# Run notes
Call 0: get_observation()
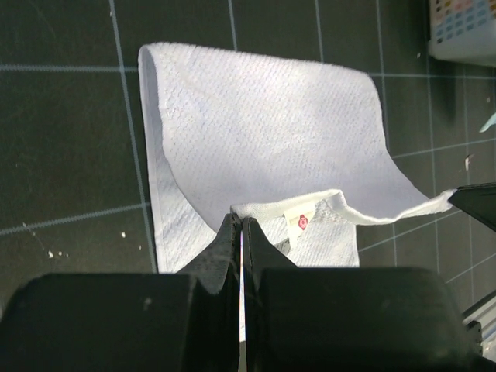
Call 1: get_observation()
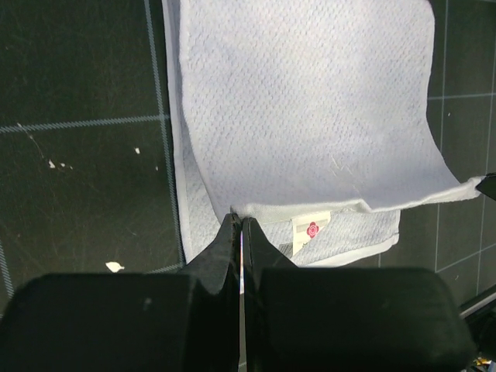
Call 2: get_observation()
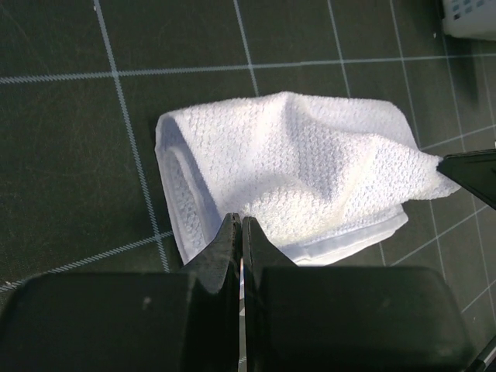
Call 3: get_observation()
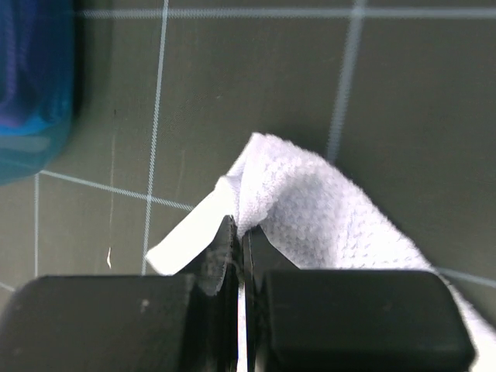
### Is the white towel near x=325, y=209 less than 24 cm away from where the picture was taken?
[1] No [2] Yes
2

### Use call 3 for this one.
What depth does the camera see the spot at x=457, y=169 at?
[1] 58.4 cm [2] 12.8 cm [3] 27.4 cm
2

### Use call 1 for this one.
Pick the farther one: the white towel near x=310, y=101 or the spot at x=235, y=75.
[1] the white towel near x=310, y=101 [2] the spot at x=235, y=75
1

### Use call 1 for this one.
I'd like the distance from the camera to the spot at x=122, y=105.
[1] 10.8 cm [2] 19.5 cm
2

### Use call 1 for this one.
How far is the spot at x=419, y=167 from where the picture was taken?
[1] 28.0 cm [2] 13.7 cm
1

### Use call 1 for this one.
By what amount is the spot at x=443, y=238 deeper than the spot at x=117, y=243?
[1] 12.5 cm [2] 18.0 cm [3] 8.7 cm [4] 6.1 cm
2

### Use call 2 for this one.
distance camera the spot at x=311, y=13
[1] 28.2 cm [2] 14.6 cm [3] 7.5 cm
1

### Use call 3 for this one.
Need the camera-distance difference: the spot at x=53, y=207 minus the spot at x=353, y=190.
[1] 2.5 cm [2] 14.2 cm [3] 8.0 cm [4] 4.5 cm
3

